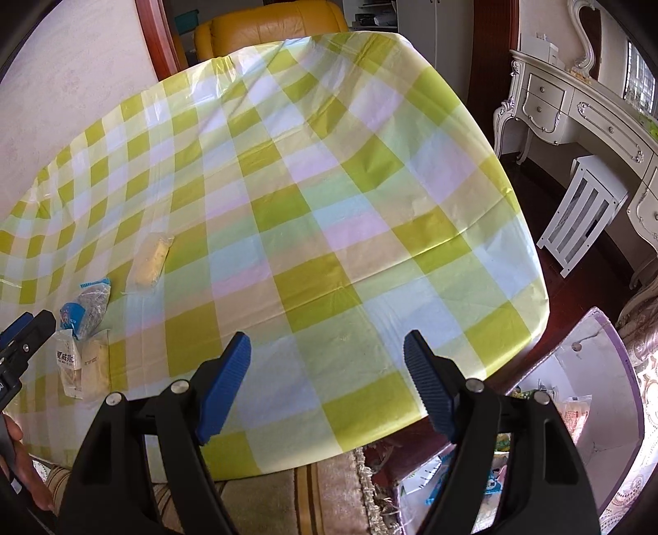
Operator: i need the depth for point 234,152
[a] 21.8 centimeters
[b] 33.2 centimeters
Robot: b
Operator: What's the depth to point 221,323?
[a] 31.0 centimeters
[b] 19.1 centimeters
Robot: b
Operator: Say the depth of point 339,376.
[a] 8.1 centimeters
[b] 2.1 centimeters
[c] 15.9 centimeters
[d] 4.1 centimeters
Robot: c
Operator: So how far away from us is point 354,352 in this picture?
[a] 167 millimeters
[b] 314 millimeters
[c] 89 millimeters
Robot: a
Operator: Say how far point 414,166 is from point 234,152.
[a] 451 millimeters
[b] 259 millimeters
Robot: b
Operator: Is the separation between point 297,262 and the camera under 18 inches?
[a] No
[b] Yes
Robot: b
